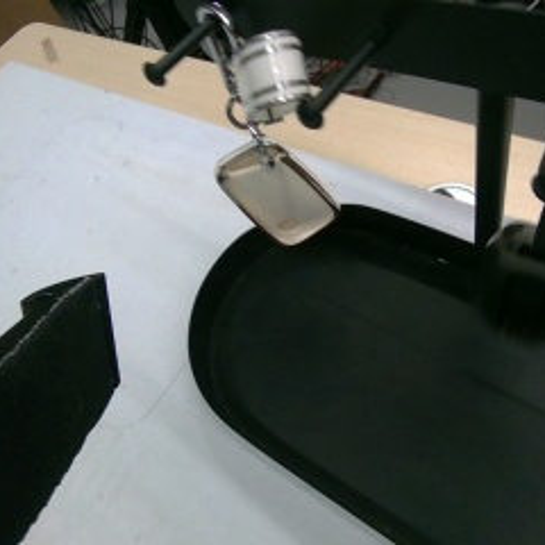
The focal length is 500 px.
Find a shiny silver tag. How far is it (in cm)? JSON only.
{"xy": [269, 185], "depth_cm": 24.7}
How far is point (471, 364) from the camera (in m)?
0.272
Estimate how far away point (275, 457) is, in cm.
26.6
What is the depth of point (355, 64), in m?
0.139
